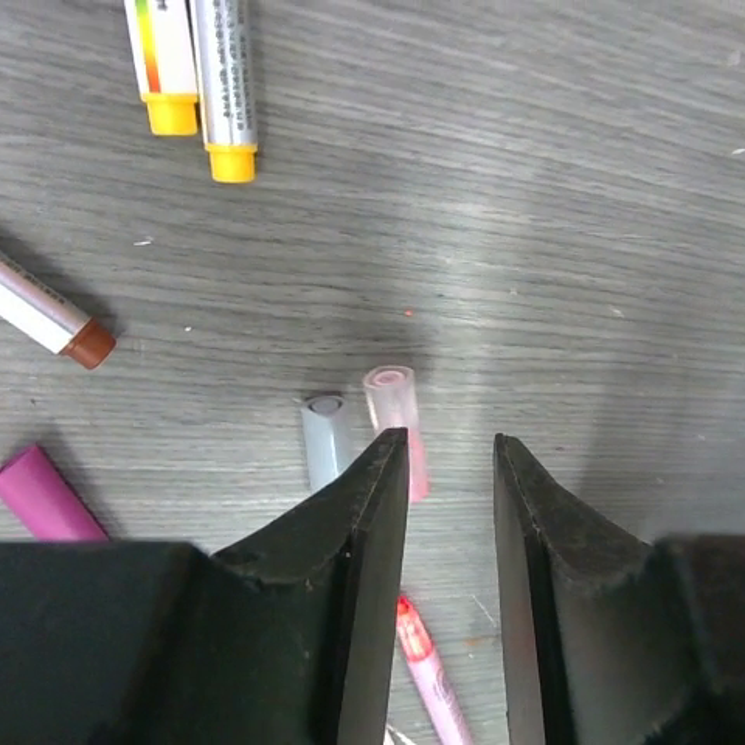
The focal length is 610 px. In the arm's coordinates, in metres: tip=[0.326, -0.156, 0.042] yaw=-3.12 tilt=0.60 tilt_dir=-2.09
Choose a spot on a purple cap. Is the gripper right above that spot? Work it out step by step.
Purple cap: at (30, 488)
Going straight down, the gripper lands at: (419, 403)
Offset right in the image: about -0.095 m
Offset up in the image: about -0.006 m
Image right, in the arm's axes = (cos(yaw), sin(yaw)) = (cos(-3.12), sin(-3.12)) = (-1.000, -0.022)
Image up, in the arm's axes = (-sin(yaw), cos(yaw)) = (0.022, -1.000)
Move = offset right * image right + offset up * image up = -0.095 * (-1.000, -0.022) + (-0.006) * (0.022, -1.000) = (0.095, 0.008) m
Target = tip + move = (0.326, -0.156) + (0.095, 0.008) = (0.421, -0.148) m
Length of the move = sqrt(0.095^2 + 0.008^2) = 0.095 m
Lined up (within 0.02 m)? 0.095 >= 0.02, so no
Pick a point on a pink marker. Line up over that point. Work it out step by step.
Pink marker: at (436, 694)
Going straight down, the gripper lands at: (419, 403)
Offset right in the image: about 0.005 m
Offset up in the image: about -0.112 m
Image right, in the arm's axes = (cos(yaw), sin(yaw)) = (cos(-3.12), sin(-3.12)) = (-1.000, -0.022)
Image up, in the arm's axes = (-sin(yaw), cos(yaw)) = (0.022, -1.000)
Move = offset right * image right + offset up * image up = 0.005 * (-1.000, -0.022) + (-0.112) * (0.022, -1.000) = (-0.007, 0.112) m
Target = tip + move = (0.326, -0.156) + (-0.007, 0.112) = (0.319, -0.044) m
Length of the move = sqrt((-0.007)^2 + 0.112^2) = 0.112 m
Lined up before the move (within 0.02 m)? 0.112 >= 0.02, so no
